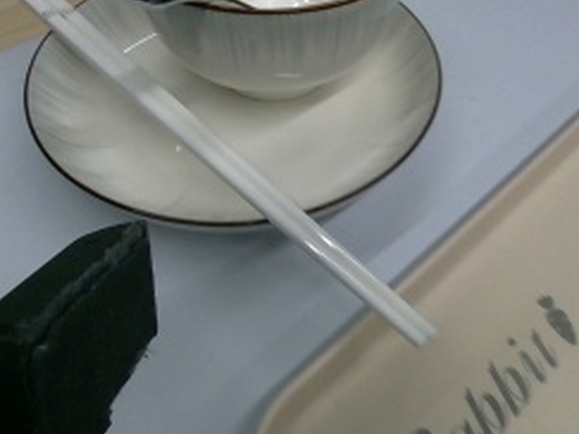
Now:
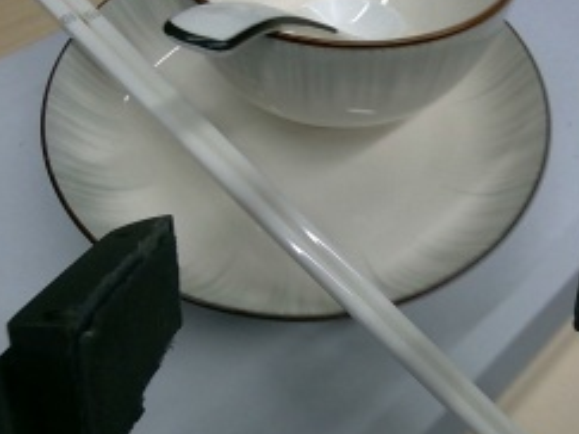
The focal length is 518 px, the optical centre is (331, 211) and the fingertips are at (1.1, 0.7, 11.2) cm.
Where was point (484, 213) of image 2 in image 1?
[388, 156]
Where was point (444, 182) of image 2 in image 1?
[362, 139]
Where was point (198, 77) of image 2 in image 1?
[162, 65]
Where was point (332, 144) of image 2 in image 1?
[273, 112]
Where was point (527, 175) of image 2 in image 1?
[421, 123]
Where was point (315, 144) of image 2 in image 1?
[260, 112]
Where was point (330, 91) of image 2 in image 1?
[253, 55]
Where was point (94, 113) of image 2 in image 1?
[71, 91]
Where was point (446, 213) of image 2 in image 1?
[360, 161]
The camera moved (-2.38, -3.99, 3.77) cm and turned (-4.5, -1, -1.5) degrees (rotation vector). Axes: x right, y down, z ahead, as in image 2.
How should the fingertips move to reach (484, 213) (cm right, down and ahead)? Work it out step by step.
In image 1: (388, 156)
Lens distortion: small
Without the rotation = (388, 156) rotated by (4.5, 1, 1.5) degrees = (400, 116)
Parallax in y = 116 - 213 = -97 px
Pixels from centre = 116 - 211 = -95 px
Depth = (focal length * move down - pixels from centre * move ahead) / parallax = (518 * (-3.99) - (-95) * 3.77) / (-97) = (-2066.82 - (-358.15)) / (-97) = -1708.67 / (-97) = 17.6 cm
Right of the camera = (x - centre x) * depth / focal length = (484 - 331) * 17.6 / 518 = 5.2 cm
Down from the camera = (y - centre y) * depth / focal length = (213 - 211) * 17.6 / 518 = 0.1 cm
Offset = (right, down, depth) - fingertips = (5.2, 0.1, 17.6) - (1.1, 0.7, 11.2) = (4.1, -0.6, 6.4) cm
Between the fingers? no
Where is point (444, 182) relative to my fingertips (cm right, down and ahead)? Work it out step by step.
In image 1: (362, 139)
Lens distortion: small
Without the rotation = (362, 139) rotated by (4.5, 1, 1.5) degrees = (374, 98)
Parallax in y = 98 - 182 = -84 px
Pixels from centre = 98 - 211 = -113 px
Depth = (focal length * move down - pixels from centre * move ahead) / parallax = (518 * (-3.99) - (-113) * 3.77) / (-84) = (-2066.82 - (-426.01)) / (-84) = -1640.81 / (-84) = 19.5 cm
Right of the camera = (x - centre x) * depth / focal length = (444 - 331) * 19.5 / 518 = 4.3 cm
Down from the camera = (y - centre y) * depth / focal length = (182 - 211) * 19.5 / 518 = -1.1 cm
Offset = (right, down, depth) - fingertips = (4.3, -1.1, 19.5) - (1.1, 0.7, 11.2) = (3.2, -1.8, 8.3) cm
Between the fingers? no
